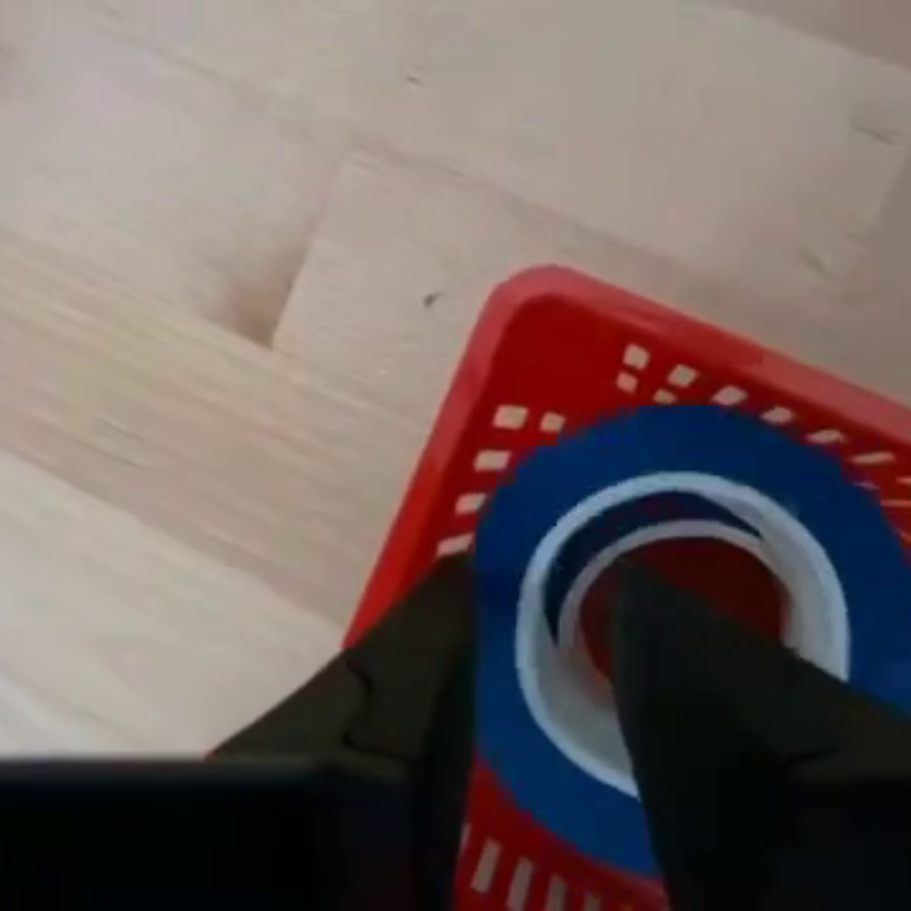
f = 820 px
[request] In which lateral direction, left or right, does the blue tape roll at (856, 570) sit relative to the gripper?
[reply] Right, as far as I can tell.
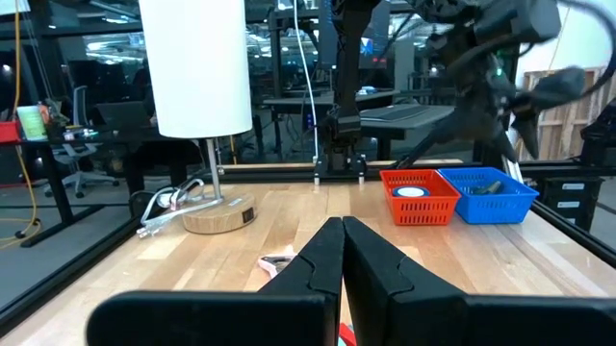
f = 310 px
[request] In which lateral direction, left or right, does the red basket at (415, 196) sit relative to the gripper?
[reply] Right, as far as I can tell.
